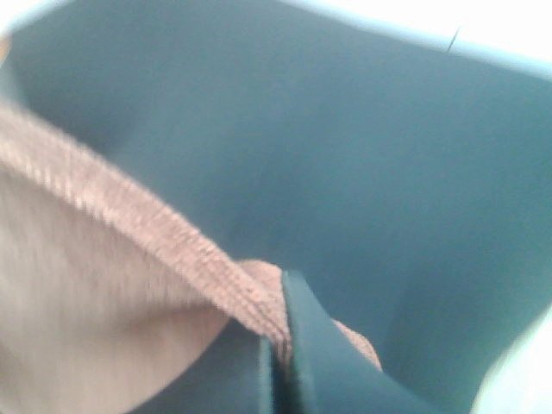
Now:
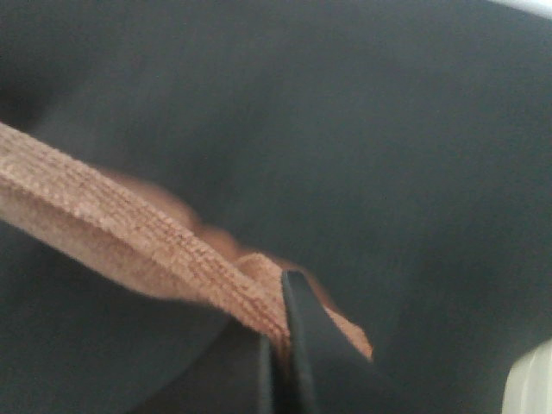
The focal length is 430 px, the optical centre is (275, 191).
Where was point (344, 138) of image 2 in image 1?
[334, 205]
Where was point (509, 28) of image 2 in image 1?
[469, 109]
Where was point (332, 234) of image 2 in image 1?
[326, 287]
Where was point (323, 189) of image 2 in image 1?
[317, 249]
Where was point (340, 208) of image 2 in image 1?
[332, 265]
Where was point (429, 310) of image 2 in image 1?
[410, 351]
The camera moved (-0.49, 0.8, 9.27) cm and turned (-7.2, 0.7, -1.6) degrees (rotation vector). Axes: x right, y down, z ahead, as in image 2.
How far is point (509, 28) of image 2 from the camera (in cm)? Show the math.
In image 1: (469, 109)
Lens distortion: small
With the camera's turn undone = (469, 109) rotated by (7.2, -0.7, 1.6) degrees = (472, 58)
Parallax in x = 472 - 509 = -37 px
Pixels from centre = 472 - 275 = 197 px
Depth = (focal length * move right - pixels from centre * move ahead) / parallax = (430 * (-0.49) - 197 * 9.27) / (-37) = (-210.7 - 1826.19) / (-37) = -2036.89 / (-37) = 55.1 cm
